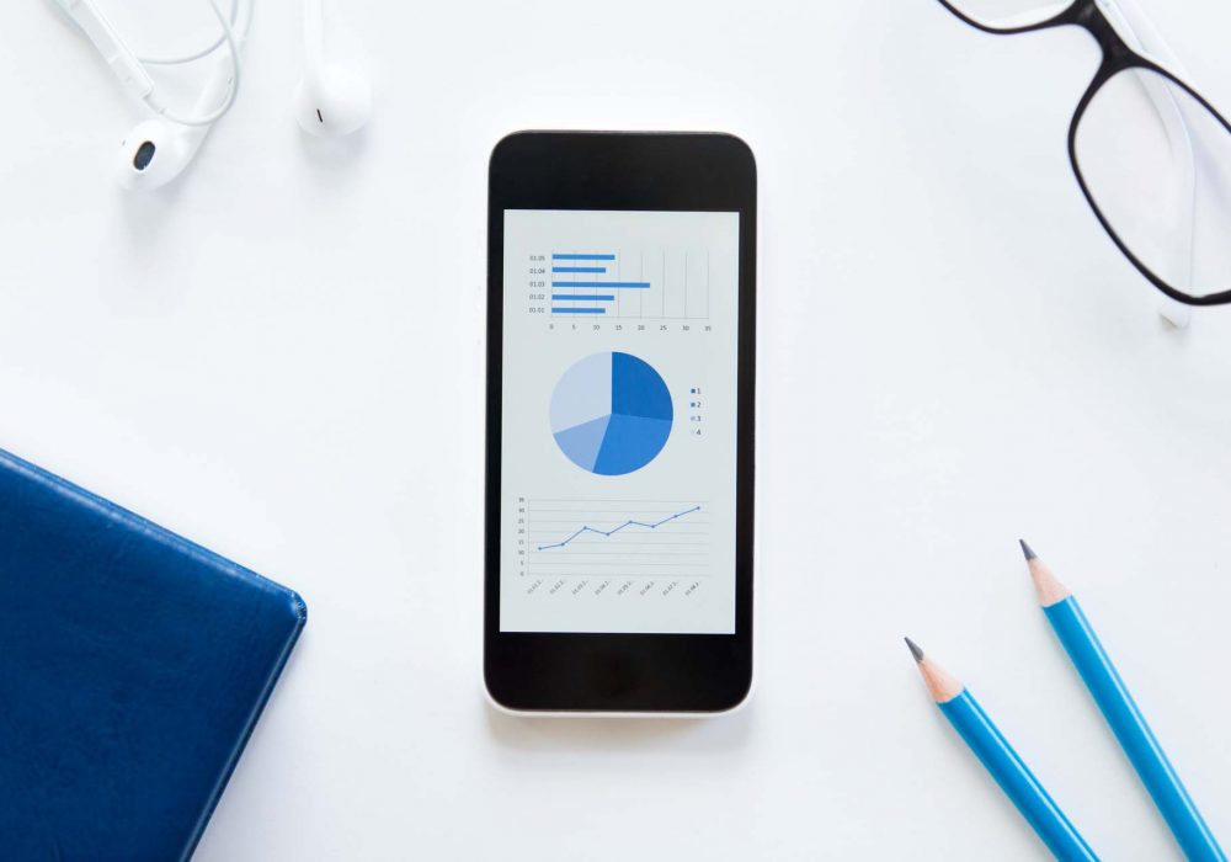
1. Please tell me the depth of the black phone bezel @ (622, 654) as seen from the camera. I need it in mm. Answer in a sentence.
The black phone bezel @ (622, 654) sits 295 mm from the camera.
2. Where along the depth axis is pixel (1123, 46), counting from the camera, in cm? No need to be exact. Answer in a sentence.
The camera sees pixel (1123, 46) at a depth of 30 cm.
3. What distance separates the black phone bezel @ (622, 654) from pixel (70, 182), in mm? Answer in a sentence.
The direct distance between the black phone bezel @ (622, 654) and pixel (70, 182) works out to 158 mm.
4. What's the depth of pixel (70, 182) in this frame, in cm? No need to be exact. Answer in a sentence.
From where the picture was taken, pixel (70, 182) is about 30 cm away.
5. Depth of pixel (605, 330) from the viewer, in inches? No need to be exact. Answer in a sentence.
The camera sees pixel (605, 330) at a depth of 12 in.
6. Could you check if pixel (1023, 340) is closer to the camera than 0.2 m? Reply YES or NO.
NO
